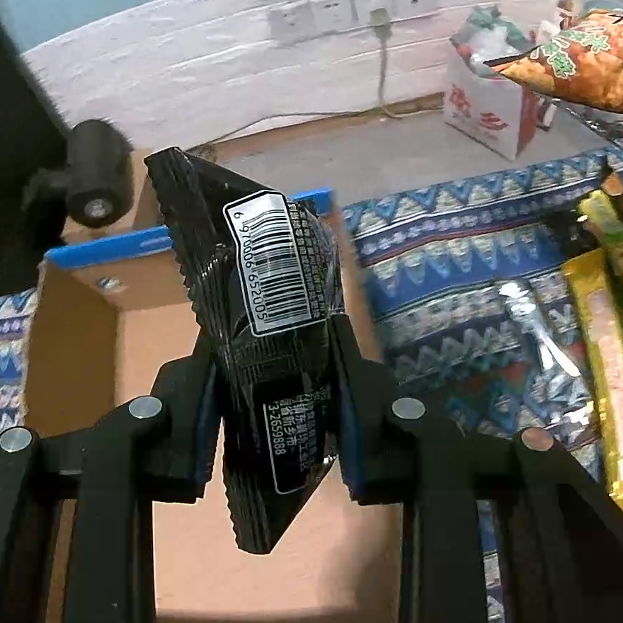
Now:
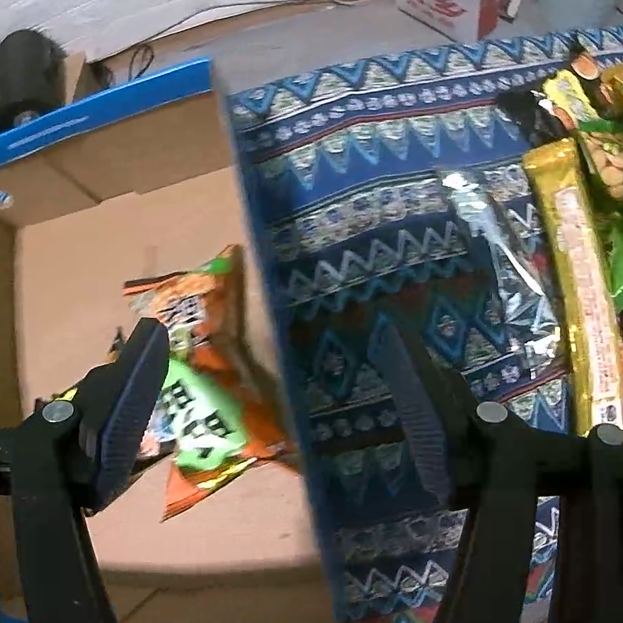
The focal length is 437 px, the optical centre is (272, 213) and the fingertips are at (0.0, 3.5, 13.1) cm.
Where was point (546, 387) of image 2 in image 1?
[581, 450]
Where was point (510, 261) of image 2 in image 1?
[551, 351]
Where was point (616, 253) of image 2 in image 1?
out of view
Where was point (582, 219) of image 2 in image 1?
[609, 314]
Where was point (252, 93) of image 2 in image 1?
[343, 213]
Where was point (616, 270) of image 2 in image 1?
out of view
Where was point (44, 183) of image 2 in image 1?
[158, 277]
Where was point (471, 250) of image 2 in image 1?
[522, 344]
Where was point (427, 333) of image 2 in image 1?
[487, 411]
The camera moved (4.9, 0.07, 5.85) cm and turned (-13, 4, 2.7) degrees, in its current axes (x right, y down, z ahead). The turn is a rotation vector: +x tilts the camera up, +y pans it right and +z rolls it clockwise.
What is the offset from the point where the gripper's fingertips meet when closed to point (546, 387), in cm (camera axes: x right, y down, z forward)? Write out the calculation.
Same point in image 1: (581, 450)
Lens distortion: too large to triangulate
Depth by eye ≈ 21.9 cm
Right of the camera ≈ 17.3 cm
Down from the camera ≈ 11.0 cm
From the fingertips = (right, down, depth) - fingertips = (17.3, 11.0, 21.9) - (0.0, 3.5, 13.1) = (17.3, 7.5, 8.8) cm
If I closed now, would that point be between the fingertips? no
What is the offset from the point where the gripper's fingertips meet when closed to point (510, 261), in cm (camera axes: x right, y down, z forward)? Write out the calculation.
Same point in image 1: (551, 351)
Lens distortion: too large to triangulate
Depth by eye ≈ 23.2 cm
Right of the camera ≈ 14.3 cm
Down from the camera ≈ 2.9 cm
From the fingertips = (right, down, depth) - fingertips = (14.3, 2.9, 23.2) - (0.0, 3.5, 13.1) = (14.3, -0.6, 10.1) cm
If I closed now, would that point be between the fingertips? no
